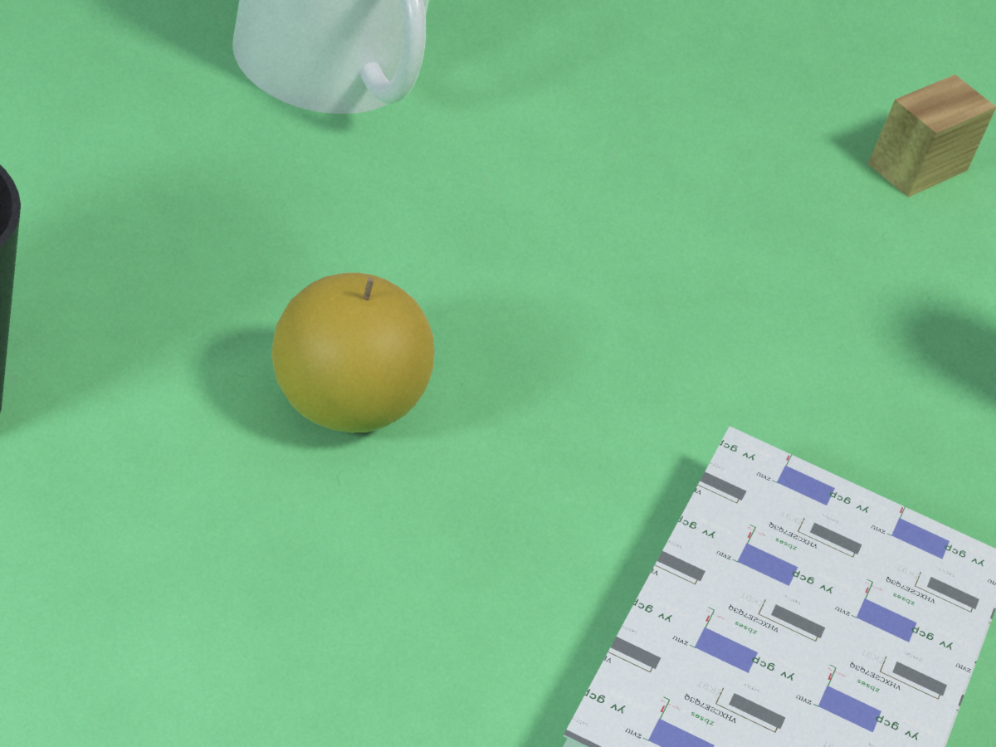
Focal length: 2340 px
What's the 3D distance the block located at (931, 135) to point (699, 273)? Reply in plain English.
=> The distance is about 14.5 cm.
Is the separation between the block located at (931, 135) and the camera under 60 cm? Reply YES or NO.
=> NO
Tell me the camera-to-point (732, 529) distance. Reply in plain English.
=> Its depth is about 93.4 cm.
